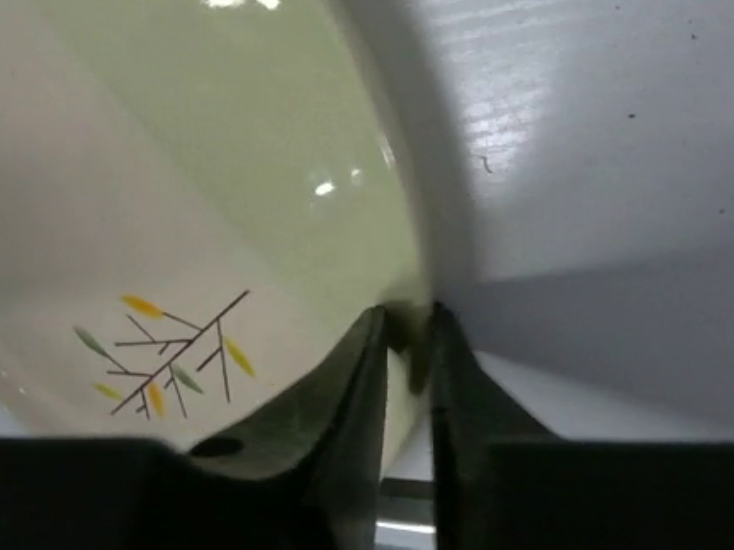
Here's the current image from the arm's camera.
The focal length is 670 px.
Q: Roughly how far is the spot at (104, 213) from the spot at (257, 340) in the actual scene?
A: 5 cm.
Q: Roughly how far is the spot at (221, 292) from the spot at (668, 377) in the actual scene?
A: 11 cm.
Q: Roughly how far is the spot at (60, 168) from the spot at (468, 386) in the actual scene?
A: 13 cm.
Q: Along the viewing direction, how far away is the spot at (257, 340)?
A: 18 cm.
Q: I want to know how far the spot at (221, 292) is from the camera.
A: 17 cm.
